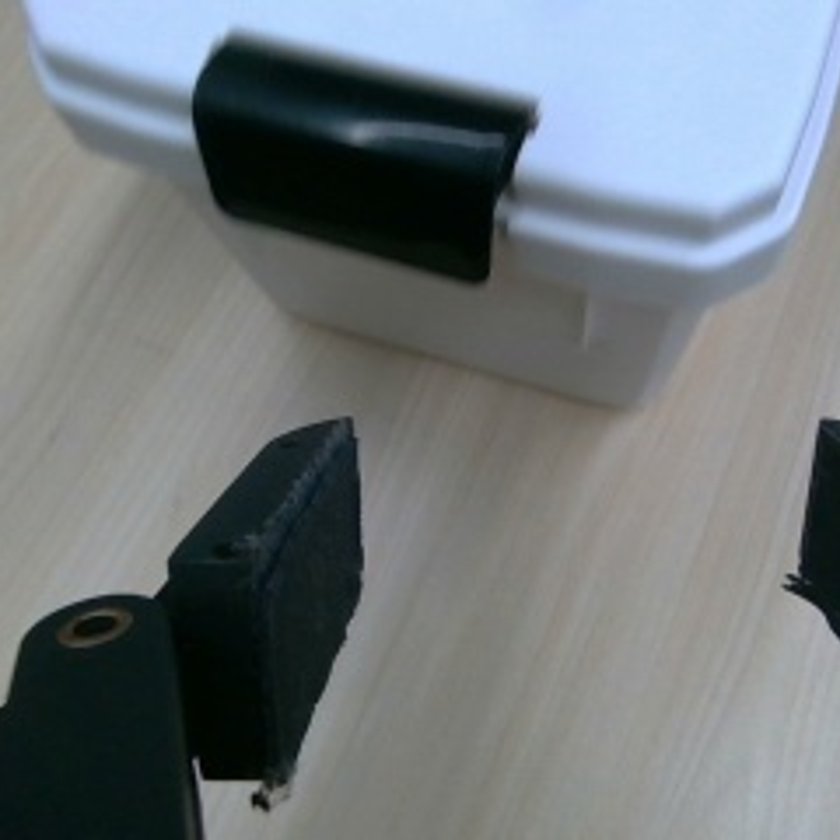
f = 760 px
### To pick up the black latch located at (362, 159), how wide is it across? Answer in a sentence.
For the black latch located at (362, 159), the width is 3.4 cm.

### Measure the black latch located at (362, 159) to the white lid located at (680, 89), straight line. Answer in a sentence.
The actual distance between the black latch located at (362, 159) and the white lid located at (680, 89) is close to 6.4 cm.

### What's the biggest dimension of the black latch located at (362, 159)? Answer in a sentence.
The longest visible dimension of the black latch located at (362, 159) is 6.5 cm.

